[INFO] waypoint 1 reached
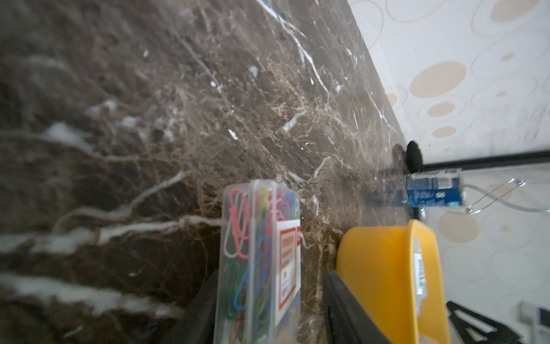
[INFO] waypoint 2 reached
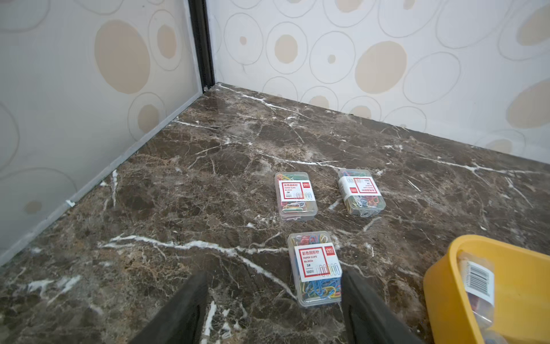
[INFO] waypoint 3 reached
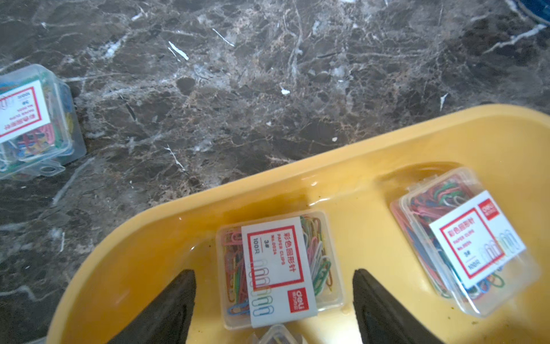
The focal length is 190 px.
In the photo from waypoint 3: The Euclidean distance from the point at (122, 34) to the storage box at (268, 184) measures 208 millimetres.
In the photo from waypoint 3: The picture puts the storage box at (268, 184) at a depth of 83 millimetres.
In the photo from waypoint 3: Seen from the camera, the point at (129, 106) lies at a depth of 161 millimetres.
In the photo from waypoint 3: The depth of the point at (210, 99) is 164 millimetres.
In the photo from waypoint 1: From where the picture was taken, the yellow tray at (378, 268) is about 153 millimetres away.
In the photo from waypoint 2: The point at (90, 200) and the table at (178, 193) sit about 111 millimetres from each other.
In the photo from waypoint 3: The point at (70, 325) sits 78 millimetres from the camera.
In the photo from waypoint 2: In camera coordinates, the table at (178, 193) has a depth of 280 millimetres.
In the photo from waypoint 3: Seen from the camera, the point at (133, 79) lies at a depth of 167 millimetres.
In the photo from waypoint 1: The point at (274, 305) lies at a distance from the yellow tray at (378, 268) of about 113 millimetres.
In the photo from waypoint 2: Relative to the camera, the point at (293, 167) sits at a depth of 339 millimetres.
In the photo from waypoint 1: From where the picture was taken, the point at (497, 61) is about 403 millimetres away.
